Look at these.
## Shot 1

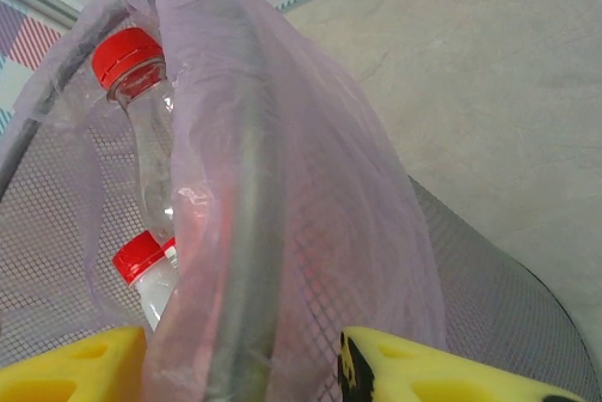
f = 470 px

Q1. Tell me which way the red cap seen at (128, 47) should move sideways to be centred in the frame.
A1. Right.

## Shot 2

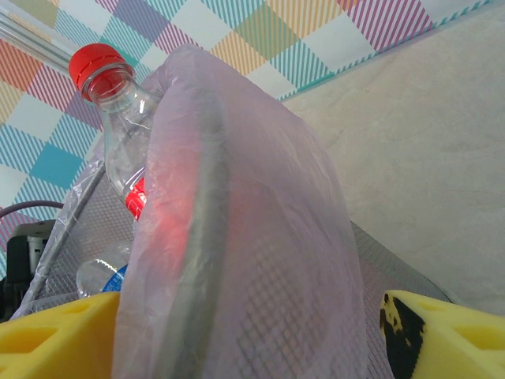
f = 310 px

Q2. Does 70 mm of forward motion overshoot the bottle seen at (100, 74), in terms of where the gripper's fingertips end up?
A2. No.

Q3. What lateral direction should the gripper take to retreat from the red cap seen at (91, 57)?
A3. Right.

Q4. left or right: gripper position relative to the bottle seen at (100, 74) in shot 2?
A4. Right.

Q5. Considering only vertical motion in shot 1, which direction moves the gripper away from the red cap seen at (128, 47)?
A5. Down.

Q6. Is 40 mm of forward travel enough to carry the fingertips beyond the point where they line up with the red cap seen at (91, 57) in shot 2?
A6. No.

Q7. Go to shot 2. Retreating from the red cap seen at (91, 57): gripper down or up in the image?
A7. Down.

